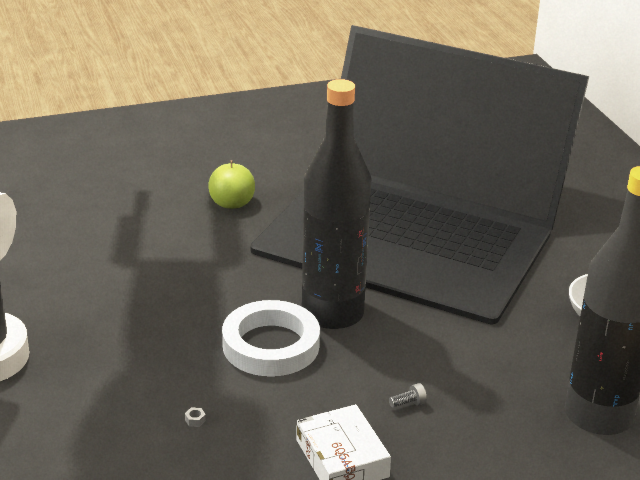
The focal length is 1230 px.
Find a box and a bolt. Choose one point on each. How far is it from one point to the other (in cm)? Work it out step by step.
Box: at (343, 446), depth ≈ 125.4 cm
Bolt: at (411, 396), depth ≈ 134.4 cm
Gap in the image plane ≈ 8.5 cm
Depth gap = 134.4 - 125.4 = 9.0 cm
Distance = √(gap in the image plane² + depth gap²) = √(8.5² + 9.0²) = 12.4 cm
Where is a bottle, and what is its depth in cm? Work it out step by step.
Position in the image: (336, 218)
Opposite edges: (304, 203), (369, 204)
Apparent size = √((369 - 304)² + (204 - 203)²) = 65 px
True size ≈ 7.3 cm
Distance from the camera = focal length × true size / apparent size = 1230 × 7.3 / 65 = 138.1 cm
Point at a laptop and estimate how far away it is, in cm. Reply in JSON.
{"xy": [450, 170], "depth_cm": 168.3}
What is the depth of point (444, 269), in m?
1.554
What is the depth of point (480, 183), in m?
1.669
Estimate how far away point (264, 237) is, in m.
1.606
